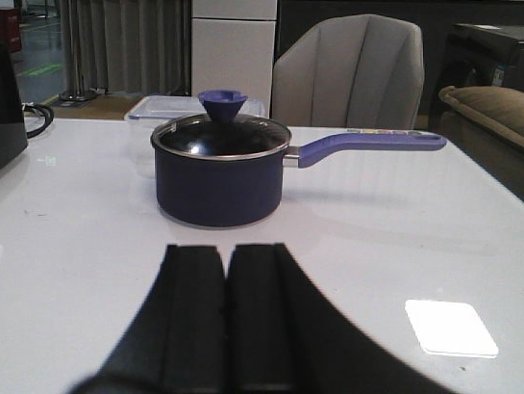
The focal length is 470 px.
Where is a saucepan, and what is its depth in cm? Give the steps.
Position in the image: (221, 160)
Opposite edges: (155, 165), (435, 134)
Size in pixels = sqrt((435 - 155)**2 + (165 - 134)**2) = 282 px
Physical size ~ 34.2 cm
Depth = focal length * physical size / size in pixels = 470 * 34.2 / 282 = 57.0 cm
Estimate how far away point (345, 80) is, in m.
1.614
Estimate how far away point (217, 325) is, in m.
0.088
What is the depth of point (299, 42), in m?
1.594
